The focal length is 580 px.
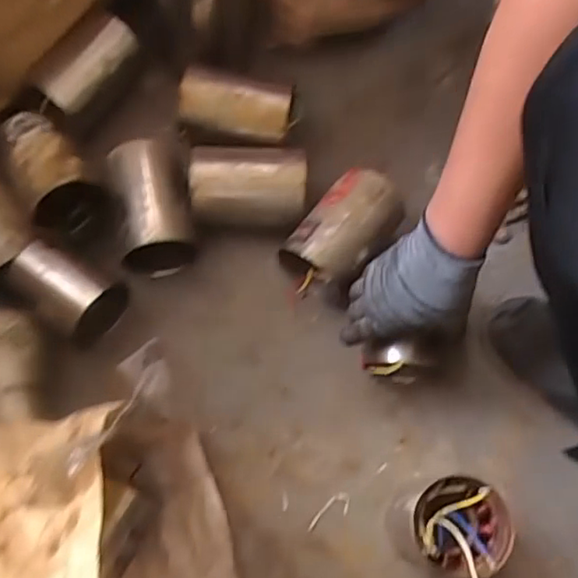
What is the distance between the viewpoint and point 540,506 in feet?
2.095

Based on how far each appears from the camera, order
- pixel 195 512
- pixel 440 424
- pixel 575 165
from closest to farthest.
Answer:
pixel 575 165, pixel 195 512, pixel 440 424

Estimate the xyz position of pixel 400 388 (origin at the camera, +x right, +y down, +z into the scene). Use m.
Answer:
(0.131, 0.119, 0.678)

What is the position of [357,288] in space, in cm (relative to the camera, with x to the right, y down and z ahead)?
(7.3, 0.1, 62.5)

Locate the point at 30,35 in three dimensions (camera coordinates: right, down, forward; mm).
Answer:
(-299, -290, 693)

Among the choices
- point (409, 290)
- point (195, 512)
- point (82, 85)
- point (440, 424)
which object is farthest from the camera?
point (82, 85)

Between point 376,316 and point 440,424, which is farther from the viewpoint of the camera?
point 440,424

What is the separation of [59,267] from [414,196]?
45.7cm

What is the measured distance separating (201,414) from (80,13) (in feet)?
1.610

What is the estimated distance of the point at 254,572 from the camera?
59.4 cm

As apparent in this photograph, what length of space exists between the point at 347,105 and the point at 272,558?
58.1 centimetres

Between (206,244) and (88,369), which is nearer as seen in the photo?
(88,369)

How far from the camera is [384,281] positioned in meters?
0.571

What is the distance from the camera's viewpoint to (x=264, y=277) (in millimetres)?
732

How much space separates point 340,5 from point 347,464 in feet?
1.898

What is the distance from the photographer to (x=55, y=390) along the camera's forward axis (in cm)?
62.0

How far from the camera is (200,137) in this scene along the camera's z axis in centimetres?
72.1

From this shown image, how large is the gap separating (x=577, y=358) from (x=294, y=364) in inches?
11.85

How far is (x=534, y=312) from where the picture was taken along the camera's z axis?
0.675m

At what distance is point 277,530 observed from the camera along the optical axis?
24.21 inches

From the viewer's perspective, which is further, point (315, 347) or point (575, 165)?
point (315, 347)

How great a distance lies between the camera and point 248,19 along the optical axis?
0.806m

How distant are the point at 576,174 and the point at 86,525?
1.130 ft
